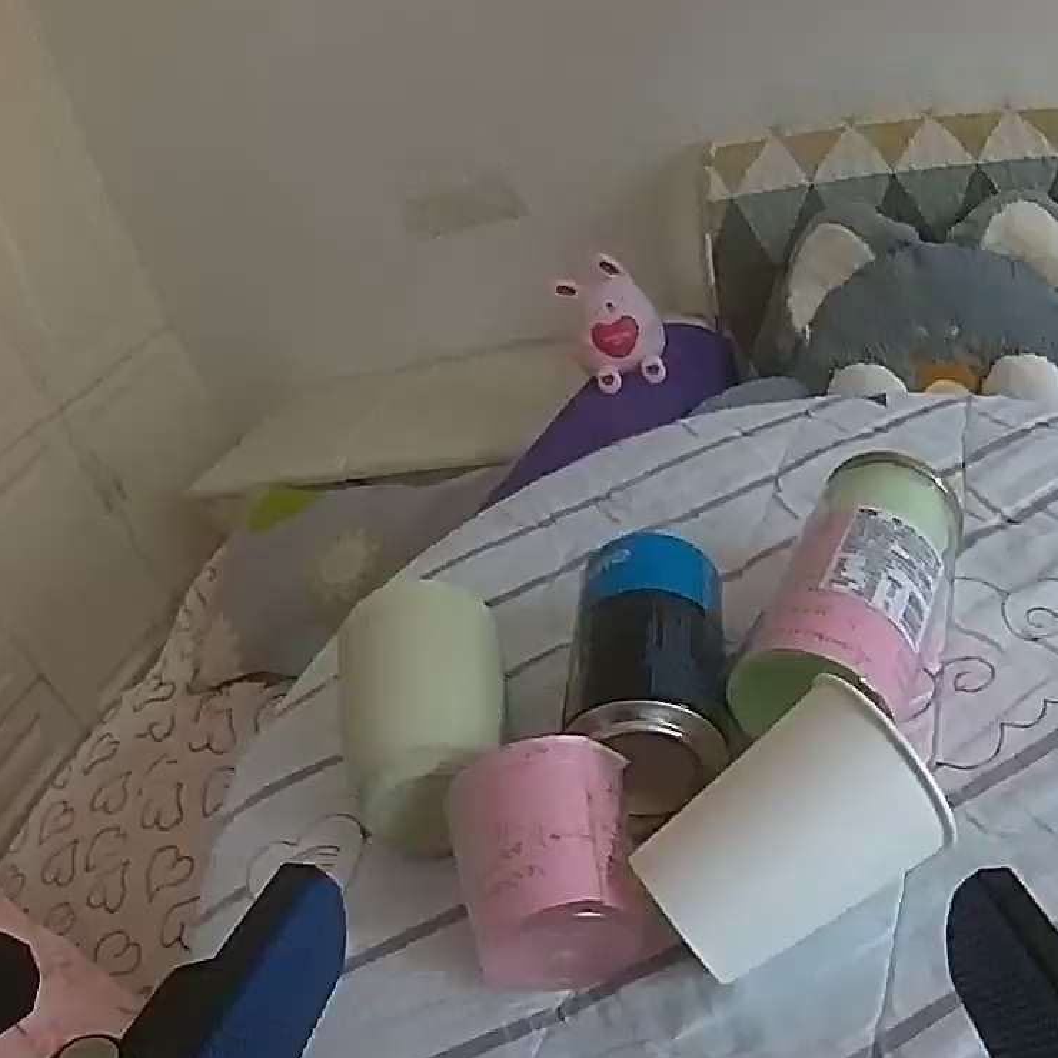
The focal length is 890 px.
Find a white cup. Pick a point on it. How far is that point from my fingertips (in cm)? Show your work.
Where the fingertips would meet: at (650, 888), depth ≈ 12.9 cm
White cup: at (828, 812), depth ≈ 25.1 cm
Forward = object depth - fingertip depth = 25.1 - 12.9 = 12.2 cm
Right of the fingertips ≈ 5.3 cm
Down from the fingertips ≈ 1.2 cm
Straight-line distance = √(forward² + right² + down²) = √(12.2² + 5.3² + 1.2²) = 13.4 cm
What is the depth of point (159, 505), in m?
1.88
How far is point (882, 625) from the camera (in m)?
0.31
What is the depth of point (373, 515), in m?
1.26
